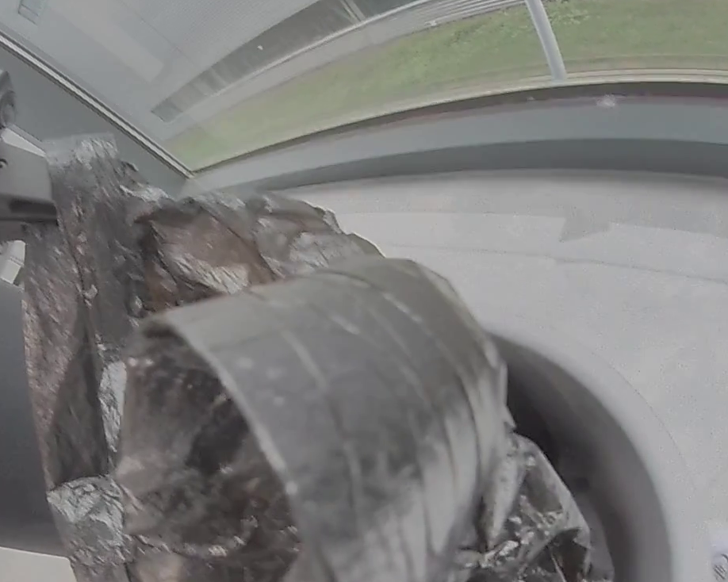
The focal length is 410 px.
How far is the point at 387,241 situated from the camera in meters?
0.562

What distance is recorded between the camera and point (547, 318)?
15.10 inches

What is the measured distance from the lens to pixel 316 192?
70.8 centimetres

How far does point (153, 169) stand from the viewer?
3.097 ft
